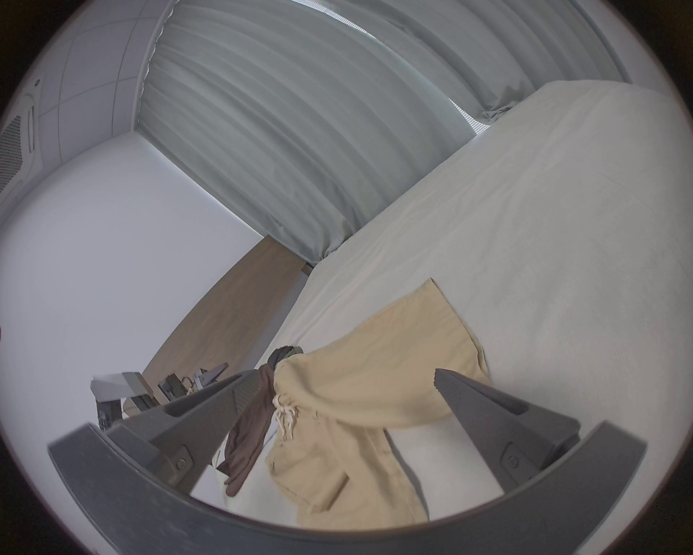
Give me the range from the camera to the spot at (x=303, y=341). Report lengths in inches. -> Estimated at 25.4 inches.
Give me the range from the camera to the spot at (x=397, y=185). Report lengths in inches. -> Estimated at 38.9 inches.
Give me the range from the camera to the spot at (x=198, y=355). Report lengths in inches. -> Estimated at 30.2 inches.
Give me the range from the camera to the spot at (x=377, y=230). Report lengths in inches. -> Estimated at 34.5 inches.
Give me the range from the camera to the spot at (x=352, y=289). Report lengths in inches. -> Estimated at 24.4 inches.
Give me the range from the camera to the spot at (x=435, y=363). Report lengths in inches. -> Estimated at 8.4 inches.
